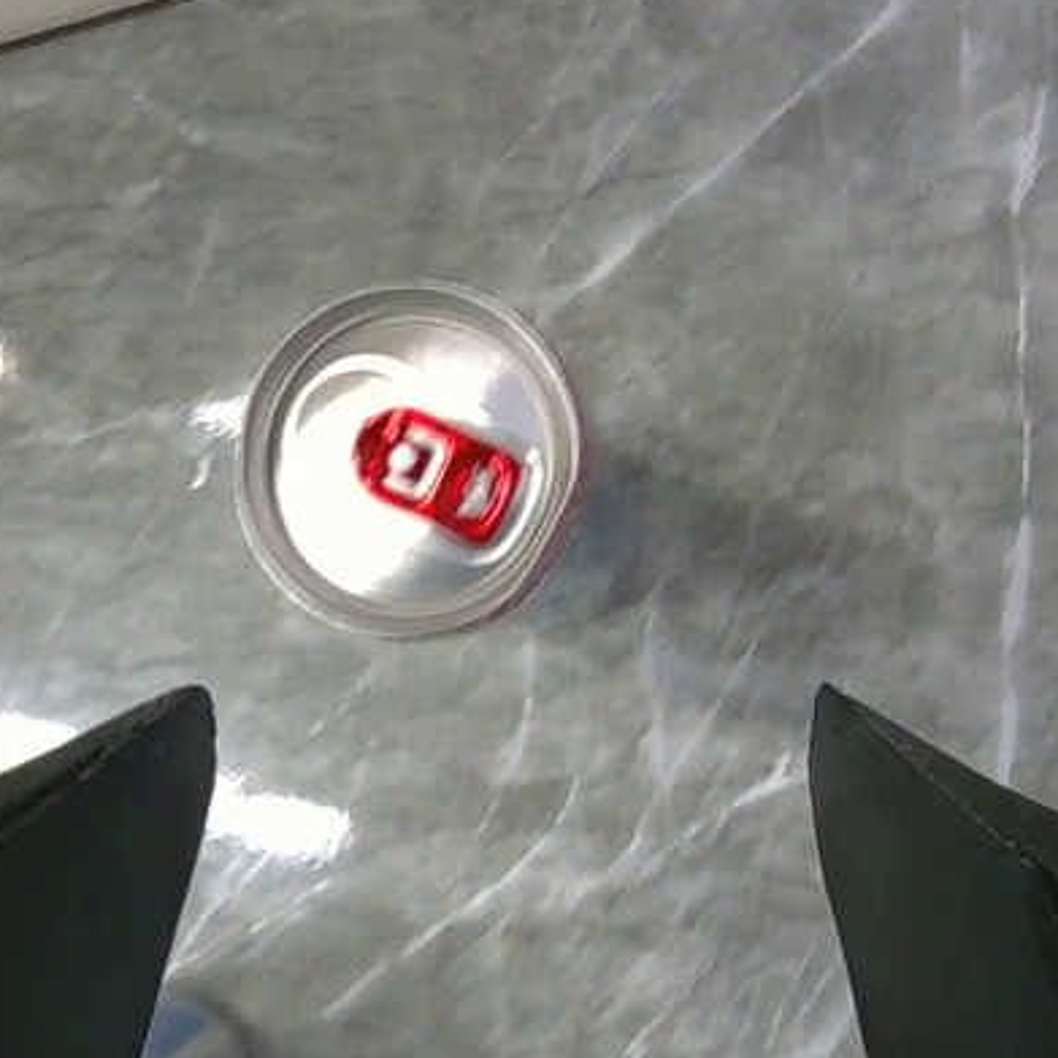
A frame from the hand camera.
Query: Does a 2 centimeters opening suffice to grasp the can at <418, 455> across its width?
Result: no
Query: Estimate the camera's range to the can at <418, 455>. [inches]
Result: 6
